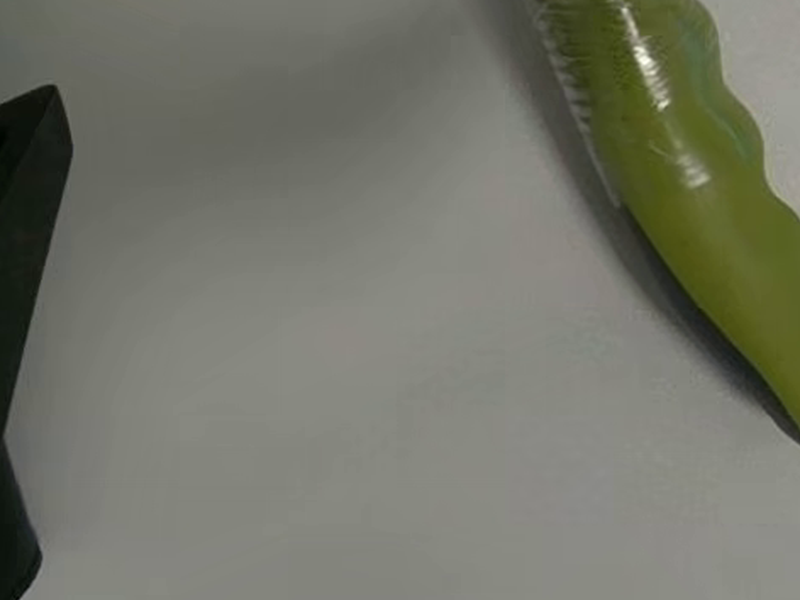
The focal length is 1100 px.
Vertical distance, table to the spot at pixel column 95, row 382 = 0.00 metres
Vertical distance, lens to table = 0.21 metres
